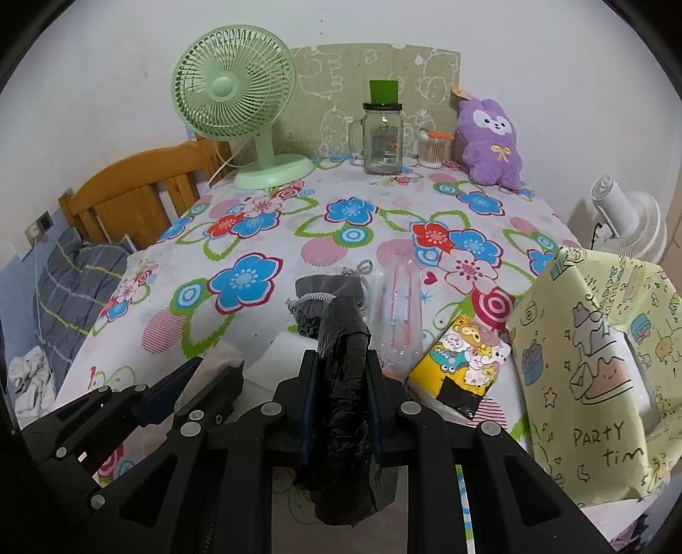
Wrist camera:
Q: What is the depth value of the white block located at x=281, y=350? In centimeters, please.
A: 17.6
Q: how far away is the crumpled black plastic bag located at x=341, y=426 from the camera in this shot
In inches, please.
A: 3.7
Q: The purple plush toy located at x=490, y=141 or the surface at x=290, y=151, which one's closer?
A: purple plush toy located at x=490, y=141
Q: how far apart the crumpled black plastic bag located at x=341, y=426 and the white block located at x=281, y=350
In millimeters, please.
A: 93
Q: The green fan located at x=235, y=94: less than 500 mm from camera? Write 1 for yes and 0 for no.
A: 1
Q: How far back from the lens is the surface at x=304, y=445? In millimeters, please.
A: 67
